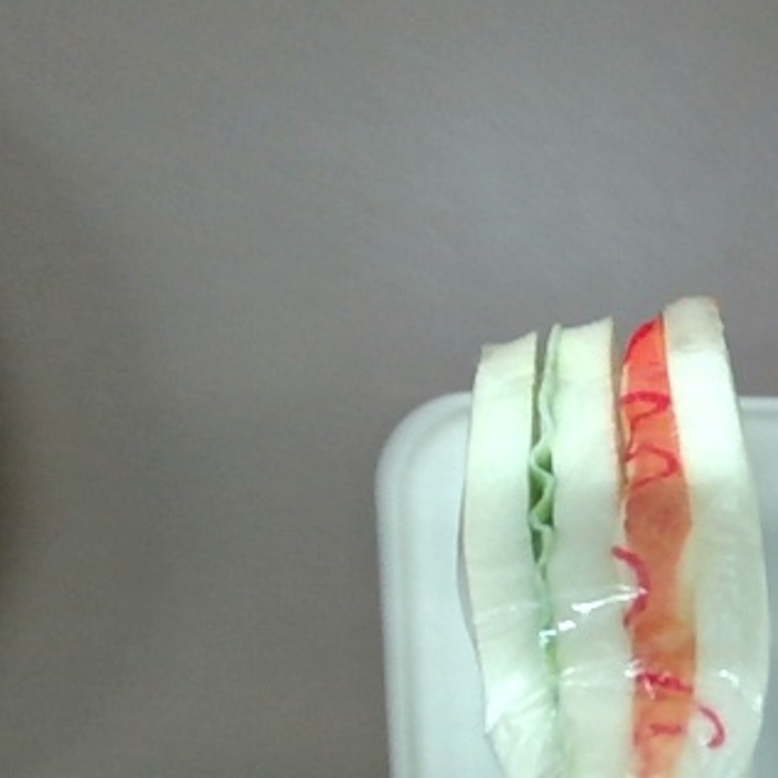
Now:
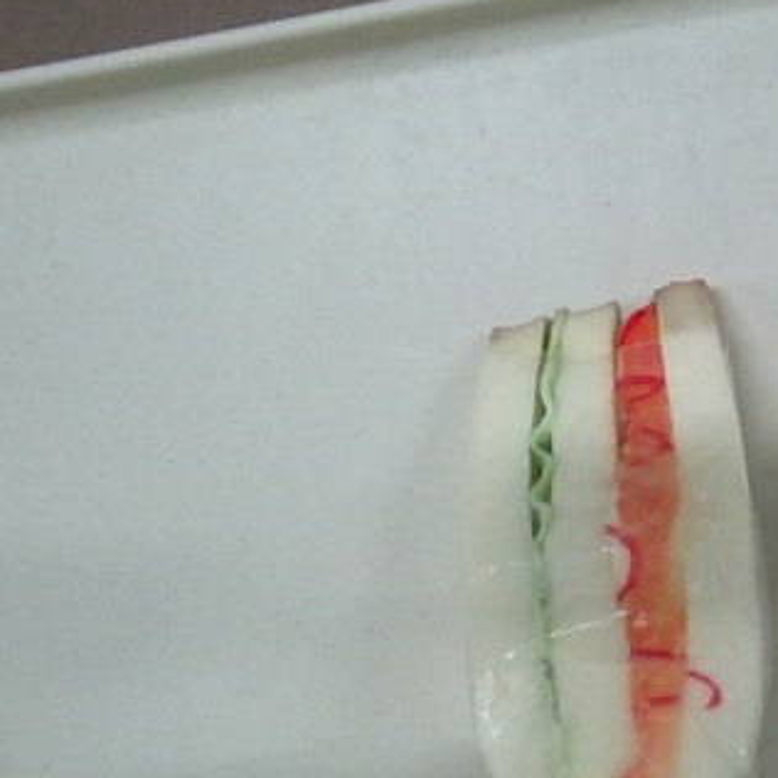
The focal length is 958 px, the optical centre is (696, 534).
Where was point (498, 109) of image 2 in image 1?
out of view
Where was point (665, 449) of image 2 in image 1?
moved
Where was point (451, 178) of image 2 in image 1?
out of view
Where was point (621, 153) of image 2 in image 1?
out of view
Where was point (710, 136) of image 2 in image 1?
out of view
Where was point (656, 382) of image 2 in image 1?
moved
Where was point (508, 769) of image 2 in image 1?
moved
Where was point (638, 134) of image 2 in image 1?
out of view
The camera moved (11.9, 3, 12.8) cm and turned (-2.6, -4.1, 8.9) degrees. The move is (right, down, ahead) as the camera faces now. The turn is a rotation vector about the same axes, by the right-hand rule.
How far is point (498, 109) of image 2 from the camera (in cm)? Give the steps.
Match in image 1: out of view, so can't triangulate
Depth: about 19.0 cm
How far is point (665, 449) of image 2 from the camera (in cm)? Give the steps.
Match in image 1: it moved, so can't triangulate
Depth: about 17.2 cm
